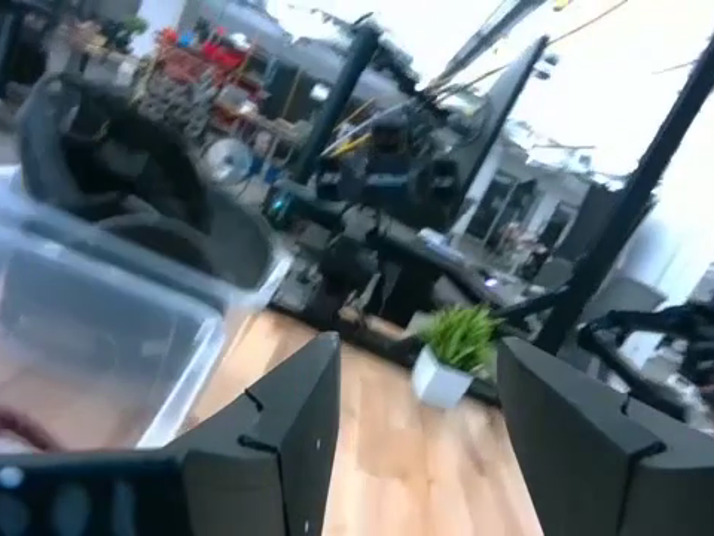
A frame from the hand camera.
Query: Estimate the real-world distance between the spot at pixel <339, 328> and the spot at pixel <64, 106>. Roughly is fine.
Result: A straight line from the spot at pixel <339, 328> to the spot at pixel <64, 106> would be 0.48 meters long.
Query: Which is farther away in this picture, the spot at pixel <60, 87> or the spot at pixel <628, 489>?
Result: Of the spot at pixel <60, 87> and the spot at pixel <628, 489>, the more distant from the viewpoint is the spot at pixel <60, 87>.
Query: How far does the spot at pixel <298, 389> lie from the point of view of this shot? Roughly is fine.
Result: The image puts the spot at pixel <298, 389> at a depth of 0.08 meters.
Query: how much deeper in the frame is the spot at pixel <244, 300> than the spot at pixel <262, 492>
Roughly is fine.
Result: The front-to-back separation from the spot at pixel <262, 492> back to the spot at pixel <244, 300> is 0.36 meters.
